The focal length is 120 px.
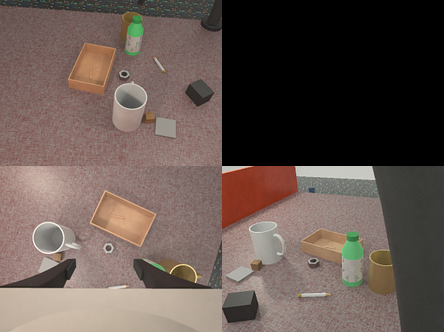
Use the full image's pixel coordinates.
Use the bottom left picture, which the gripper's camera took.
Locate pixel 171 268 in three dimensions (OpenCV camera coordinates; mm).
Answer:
(169, 53, 353)

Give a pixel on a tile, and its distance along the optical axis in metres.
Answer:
(47, 264), 0.412 metres

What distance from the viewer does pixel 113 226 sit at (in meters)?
0.416

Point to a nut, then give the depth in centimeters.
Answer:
[109,251], 40.8 centimeters

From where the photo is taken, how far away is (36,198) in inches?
15.78

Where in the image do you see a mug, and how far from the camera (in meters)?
[53, 238], 0.410 meters

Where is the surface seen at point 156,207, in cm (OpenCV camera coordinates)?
(15.6, -14.4, 42.1)

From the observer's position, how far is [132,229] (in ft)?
1.378

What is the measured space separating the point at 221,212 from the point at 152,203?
0.236m

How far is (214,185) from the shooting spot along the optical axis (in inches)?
16.69

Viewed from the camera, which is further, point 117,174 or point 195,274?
point 117,174

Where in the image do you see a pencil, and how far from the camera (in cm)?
(118, 286), 42.7 cm

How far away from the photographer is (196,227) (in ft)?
1.417

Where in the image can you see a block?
(58, 257)

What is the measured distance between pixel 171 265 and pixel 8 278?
546mm

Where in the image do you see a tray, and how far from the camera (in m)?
(126, 226), 0.418 m

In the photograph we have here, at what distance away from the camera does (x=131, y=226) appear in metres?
0.419

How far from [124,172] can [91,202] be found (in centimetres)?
15.4

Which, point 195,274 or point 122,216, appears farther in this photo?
point 122,216

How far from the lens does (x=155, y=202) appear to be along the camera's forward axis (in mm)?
420

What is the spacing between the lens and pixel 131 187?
0.412 meters

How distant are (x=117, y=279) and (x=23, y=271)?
0.336m
